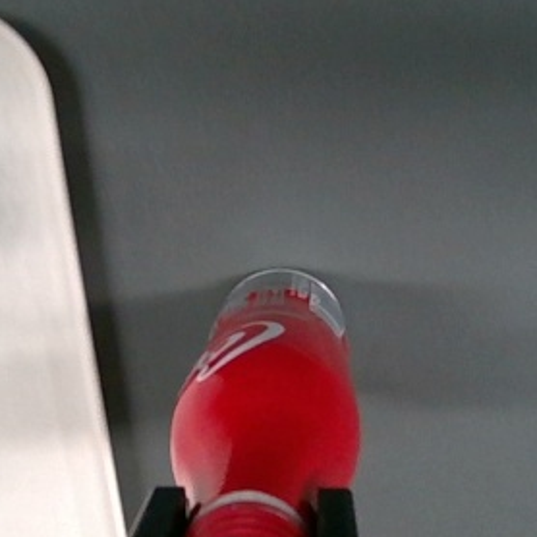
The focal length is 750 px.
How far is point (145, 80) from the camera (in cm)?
27.7
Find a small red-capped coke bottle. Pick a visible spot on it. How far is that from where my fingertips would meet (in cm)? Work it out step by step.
Where the fingertips would meet: pixel (240, 531), depth: about 15.5 cm
Small red-capped coke bottle: pixel (267, 414), depth: about 17.2 cm
Ahead = object depth - fingertip depth = 17.2 - 15.5 = 1.7 cm
Right of the fingertips: about 0.5 cm
Down from the fingertips: about -2.1 cm
Total distance = sqrt(ahead^2 + right^2 + down^2) = sqrt(1.7^2 + 0.5^2 + (-2.1)^2) = 2.7 cm
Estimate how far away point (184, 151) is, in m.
0.285
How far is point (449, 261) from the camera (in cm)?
29.9
